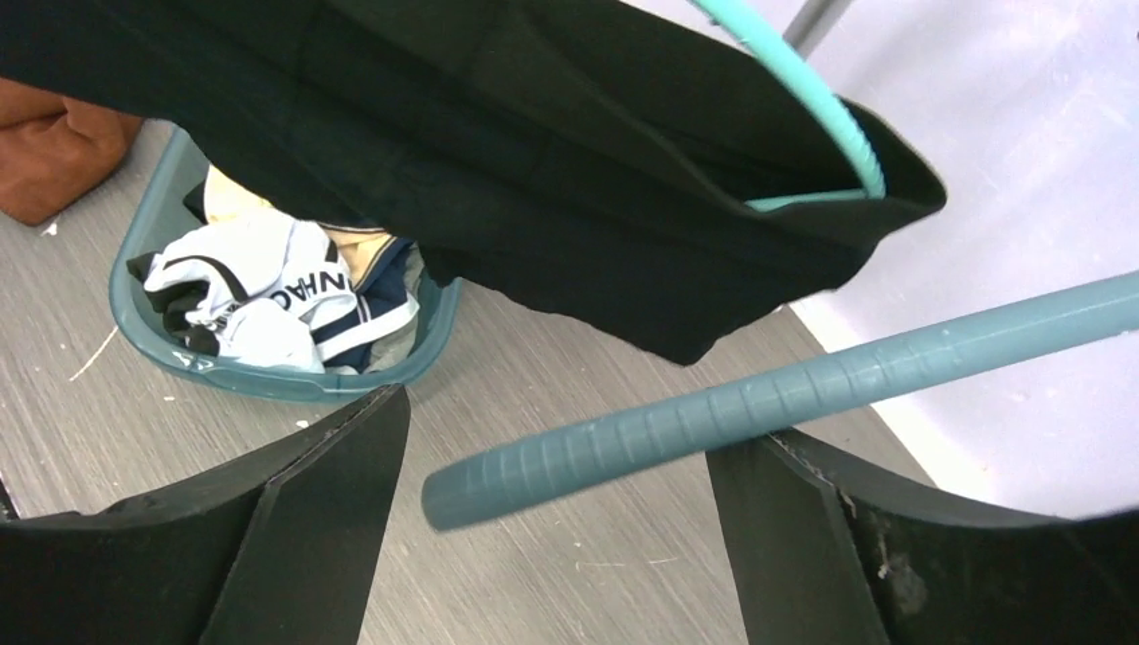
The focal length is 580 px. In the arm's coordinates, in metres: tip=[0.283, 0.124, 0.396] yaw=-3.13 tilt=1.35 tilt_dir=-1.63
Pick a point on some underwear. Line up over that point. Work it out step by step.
Underwear: at (470, 175)
Spot straight below the gripper: (420, 553)
Error right in the picture ≈ -0.020 m, ignoring height (the point only appears right of the landing spot because of the viewpoint)
Error up in the picture ≈ 0.115 m
Picture right, in the arm's axes = (cos(yaw), sin(yaw)) = (cos(-3.13), sin(-3.13)) = (-1.000, -0.012)
Picture up, in the arm's axes = (-sin(yaw), cos(yaw)) = (0.012, -1.000)
Move = error right × picture right + error up × picture up = -0.020 × (-1.000, -0.012) + 0.115 × (0.012, -1.000) = (0.021, -0.115) m
Goal = tip + move = (0.283, 0.124) + (0.021, -0.115) = (0.304, 0.009) m
Length of the move = √(0.021² + (-0.115)²) = 0.117 m
Lined up before the move (within 0.02 m)? 0.117 ≥ 0.02, so no
